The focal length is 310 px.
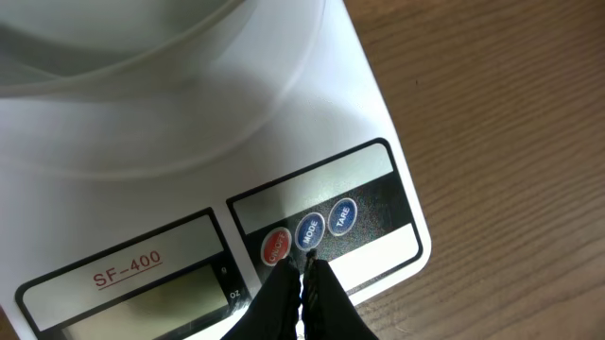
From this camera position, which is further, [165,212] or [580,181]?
[580,181]

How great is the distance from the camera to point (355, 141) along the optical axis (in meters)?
0.123

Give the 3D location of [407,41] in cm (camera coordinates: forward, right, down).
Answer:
(15.4, 5.2, -6.5)

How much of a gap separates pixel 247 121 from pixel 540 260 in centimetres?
16.6

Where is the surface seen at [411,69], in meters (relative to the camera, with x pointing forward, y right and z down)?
(0.153, 0.053, -0.050)

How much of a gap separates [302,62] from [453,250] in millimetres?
115

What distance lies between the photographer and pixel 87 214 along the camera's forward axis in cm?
10.3

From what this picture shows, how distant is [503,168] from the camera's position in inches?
6.28

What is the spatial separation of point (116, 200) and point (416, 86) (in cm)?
14.0

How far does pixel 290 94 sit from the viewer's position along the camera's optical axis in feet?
0.385

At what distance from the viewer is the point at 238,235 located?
0.375 feet

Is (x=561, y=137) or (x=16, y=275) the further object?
(x=561, y=137)

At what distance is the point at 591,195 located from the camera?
16.9 cm

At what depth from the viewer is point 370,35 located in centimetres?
15.0

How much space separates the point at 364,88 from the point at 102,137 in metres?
0.095

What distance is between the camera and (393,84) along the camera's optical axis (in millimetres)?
151

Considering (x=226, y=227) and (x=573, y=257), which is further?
(x=573, y=257)

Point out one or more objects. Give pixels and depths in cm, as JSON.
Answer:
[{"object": "blue MODE button", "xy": [309, 231], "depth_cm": 12.1}, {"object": "flat white rectangular kitchen scale", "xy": [359, 113], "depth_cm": 12.3}]
